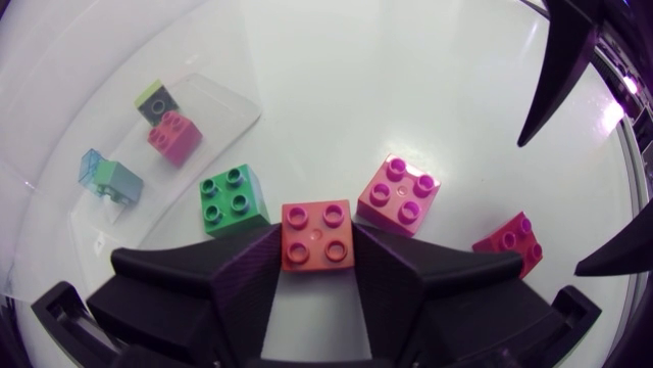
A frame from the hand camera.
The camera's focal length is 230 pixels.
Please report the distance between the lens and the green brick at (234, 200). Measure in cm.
around 10.9 cm
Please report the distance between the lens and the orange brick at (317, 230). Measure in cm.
around 10.4 cm
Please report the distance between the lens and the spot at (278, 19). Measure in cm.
around 25.7 cm
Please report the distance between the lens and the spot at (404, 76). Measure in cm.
around 17.2 cm
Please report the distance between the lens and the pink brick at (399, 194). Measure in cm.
around 10.4 cm
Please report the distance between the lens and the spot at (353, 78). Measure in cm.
around 17.6 cm
